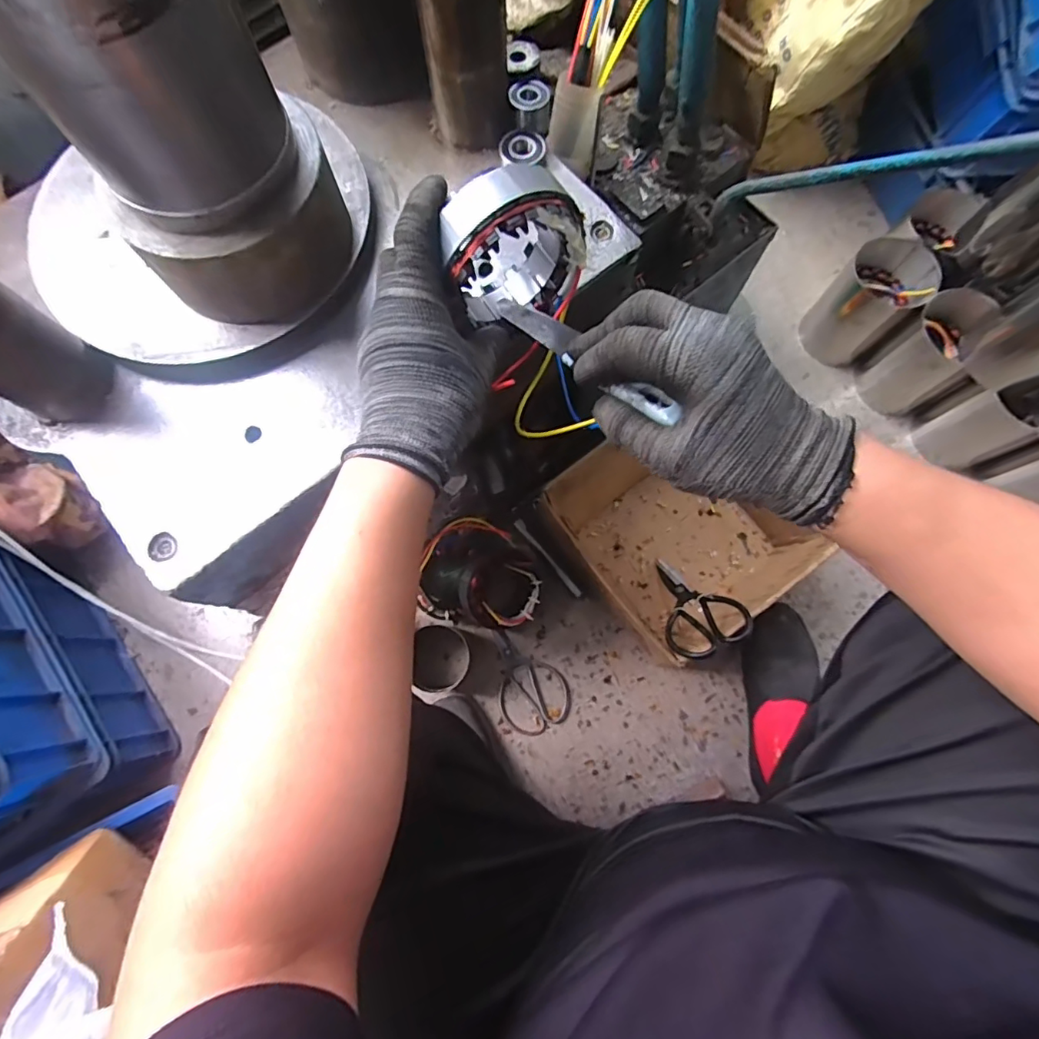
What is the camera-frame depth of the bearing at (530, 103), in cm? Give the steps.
Edges: (530, 78), (530, 132)
Physical size across the view ≈ 4.6 cm
Apparent size = 132 - 78 = 54 px
Focal length ≈ 530 px
Distance from the camera = focal length * physical size / apparent size = 530 * 4.6 / 54 = 45.1 cm
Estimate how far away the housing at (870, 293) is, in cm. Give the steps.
Edges: (925, 244), (811, 357)
Physical size across the view ≈ 25.7 cm
Apparent size = sqrt((925 - 811)^2 + (357 - 244)^2) = 161 px
Distance from the camera = focal length * physical size / apparent size = 530 * 25.7 / 161 = 84.6 cm
